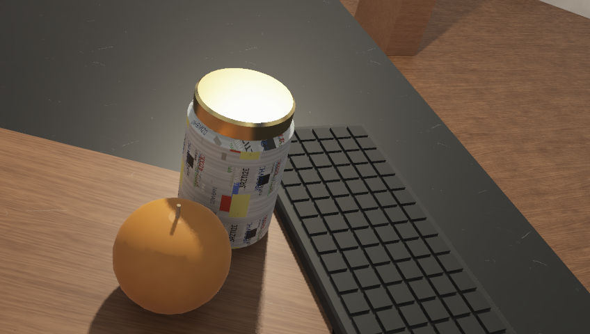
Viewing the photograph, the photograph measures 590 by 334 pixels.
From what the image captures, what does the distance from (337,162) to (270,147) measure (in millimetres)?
156

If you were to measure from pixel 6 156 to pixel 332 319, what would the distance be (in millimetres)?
290

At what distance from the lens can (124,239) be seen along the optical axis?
366 millimetres

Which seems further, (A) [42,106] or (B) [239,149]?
(A) [42,106]

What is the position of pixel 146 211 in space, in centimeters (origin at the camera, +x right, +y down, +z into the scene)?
(-9.4, 2.8, 37.5)

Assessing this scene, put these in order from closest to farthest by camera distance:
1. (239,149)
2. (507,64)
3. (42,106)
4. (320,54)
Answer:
(239,149) → (42,106) → (320,54) → (507,64)

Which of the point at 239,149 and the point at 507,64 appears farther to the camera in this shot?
the point at 507,64

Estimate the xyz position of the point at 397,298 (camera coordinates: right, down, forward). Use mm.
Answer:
(74, 95, 430)

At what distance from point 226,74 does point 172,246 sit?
129 millimetres

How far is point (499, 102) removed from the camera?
88.84 inches

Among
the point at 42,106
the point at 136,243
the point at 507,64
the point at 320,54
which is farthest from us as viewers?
the point at 507,64

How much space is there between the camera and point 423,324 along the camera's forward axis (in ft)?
1.38

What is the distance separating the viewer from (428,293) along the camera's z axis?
1.444 ft

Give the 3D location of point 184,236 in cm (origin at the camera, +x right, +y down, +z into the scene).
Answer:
(-6.7, 4.2, 36.2)

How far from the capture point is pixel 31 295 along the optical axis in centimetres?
38.7

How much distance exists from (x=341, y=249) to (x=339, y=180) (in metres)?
0.08

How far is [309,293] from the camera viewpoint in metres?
0.44

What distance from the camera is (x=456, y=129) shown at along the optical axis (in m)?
2.04

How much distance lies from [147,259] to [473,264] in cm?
27.9

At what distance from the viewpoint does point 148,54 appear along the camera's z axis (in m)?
0.65

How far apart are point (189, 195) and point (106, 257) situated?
7.3 cm

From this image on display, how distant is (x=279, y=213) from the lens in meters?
0.49
